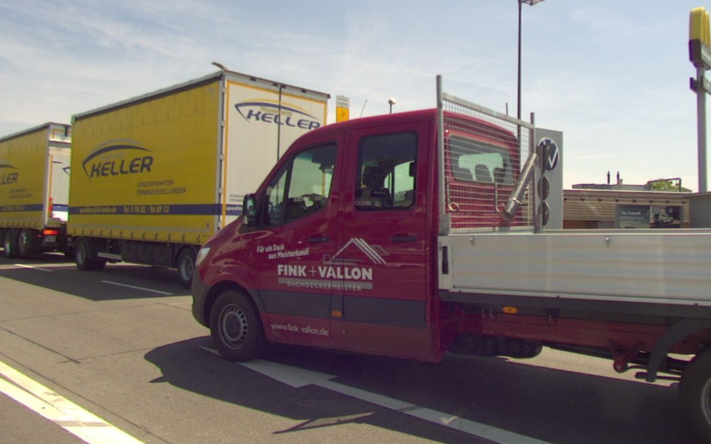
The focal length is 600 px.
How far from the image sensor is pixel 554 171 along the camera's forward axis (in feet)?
16.8

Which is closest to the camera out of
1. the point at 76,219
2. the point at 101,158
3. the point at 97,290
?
the point at 97,290

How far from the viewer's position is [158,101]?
42.0 ft

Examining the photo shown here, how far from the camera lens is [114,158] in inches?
564

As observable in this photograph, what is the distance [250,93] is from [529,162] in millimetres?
7399

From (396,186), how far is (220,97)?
7.14 metres

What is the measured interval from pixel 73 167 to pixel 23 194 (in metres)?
4.12

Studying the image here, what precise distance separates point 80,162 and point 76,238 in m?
1.93

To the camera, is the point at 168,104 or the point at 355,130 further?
the point at 168,104

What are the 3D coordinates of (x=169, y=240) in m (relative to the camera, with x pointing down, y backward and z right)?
(0.35, -12.24, -3.70)

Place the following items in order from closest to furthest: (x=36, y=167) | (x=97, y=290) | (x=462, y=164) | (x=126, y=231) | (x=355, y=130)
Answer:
(x=462, y=164) < (x=355, y=130) < (x=97, y=290) < (x=126, y=231) < (x=36, y=167)

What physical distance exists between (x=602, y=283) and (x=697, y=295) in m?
0.54

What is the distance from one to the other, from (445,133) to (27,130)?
1823 centimetres

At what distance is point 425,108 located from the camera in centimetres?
482

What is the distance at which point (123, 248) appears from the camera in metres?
15.7

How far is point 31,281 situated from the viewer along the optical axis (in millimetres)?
13678

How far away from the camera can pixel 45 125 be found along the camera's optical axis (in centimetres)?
1789

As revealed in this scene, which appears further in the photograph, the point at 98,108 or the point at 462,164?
the point at 98,108

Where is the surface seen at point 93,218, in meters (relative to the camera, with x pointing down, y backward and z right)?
(-0.09, -14.94, -6.36)

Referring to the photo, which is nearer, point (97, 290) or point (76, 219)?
point (97, 290)

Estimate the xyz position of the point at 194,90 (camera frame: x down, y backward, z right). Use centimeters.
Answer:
(-249, -1168, -310)

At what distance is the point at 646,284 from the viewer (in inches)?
142

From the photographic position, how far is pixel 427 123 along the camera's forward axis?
4.69m
